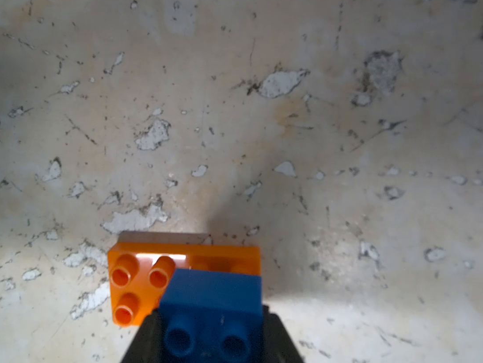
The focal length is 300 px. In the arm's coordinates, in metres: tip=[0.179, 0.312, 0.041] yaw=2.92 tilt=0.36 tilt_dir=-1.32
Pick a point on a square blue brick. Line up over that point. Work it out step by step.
Square blue brick: at (213, 344)
Spot straight below the gripper: (203, 331)
Error right in the image ~ 0.005 m
Error up in the image ~ 0.005 m, ignoring height (the point only appears below the landing spot because of the viewpoint)
Image right, in the arm's axes = (cos(yaw), sin(yaw)) = (cos(2.92), sin(2.92)) = (-0.976, 0.220)
Image up, in the arm's axes = (-sin(yaw), cos(yaw)) = (-0.220, -0.976)
Move = error right * image right + error up * image up = 0.005 * (-0.976, 0.220) + 0.005 * (-0.220, -0.976) = (-0.006, -0.004) m
Target = tip + move = (0.179, 0.312) + (-0.006, -0.004) = (0.173, 0.308) m
Distance to move = sqrt((-0.006)**2 + (-0.004)**2) = 0.007 m
Lined up to begin with (within 0.02 m)? 0.007 < 0.02, so yes
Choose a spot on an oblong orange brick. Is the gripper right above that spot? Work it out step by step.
Oblong orange brick: at (132, 284)
Spot straight below the gripper: (203, 331)
Error right in the image ~ -0.031 m
Error up in the image ~ 0.001 m
Image right, in the arm's axes = (cos(yaw), sin(yaw)) = (cos(2.92), sin(2.92)) = (-0.976, 0.220)
Image up, in the arm's axes = (-sin(yaw), cos(yaw)) = (-0.220, -0.976)
Move = error right * image right + error up * image up = -0.031 * (-0.976, 0.220) + 0.001 * (-0.220, -0.976) = (0.030, -0.008) m
Target = tip + move = (0.179, 0.312) + (0.030, -0.008) = (0.209, 0.304) m
Distance to move = sqrt(0.030**2 + (-0.008)**2) = 0.031 m
Lined up (within 0.02 m)? 0.031 >= 0.02, so no
